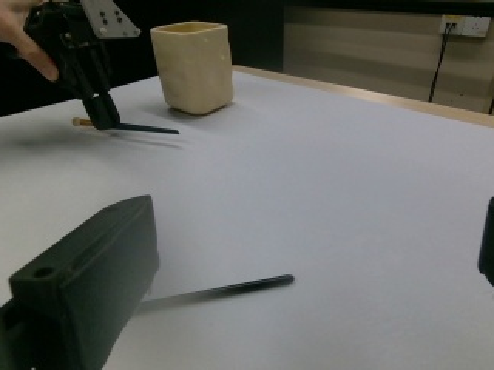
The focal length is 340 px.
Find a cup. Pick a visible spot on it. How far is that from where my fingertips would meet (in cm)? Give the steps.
Where the fingertips would meet: pixel (313, 203), depth ≈ 11.2 cm
Cup: pixel (192, 65), depth ≈ 42.9 cm
Forward = object depth - fingertip depth = 42.9 - 11.2 = 31.7 cm
Right of the fingertips ≈ -13.0 cm
Down from the fingertips ≈ -15.9 cm
Distance = √(forward² + right² + down²) = √(31.7² + (-13.0)² + (-15.9)²) = 37.8 cm
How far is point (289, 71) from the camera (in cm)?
179.6
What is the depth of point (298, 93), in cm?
54.1
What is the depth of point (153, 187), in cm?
32.7
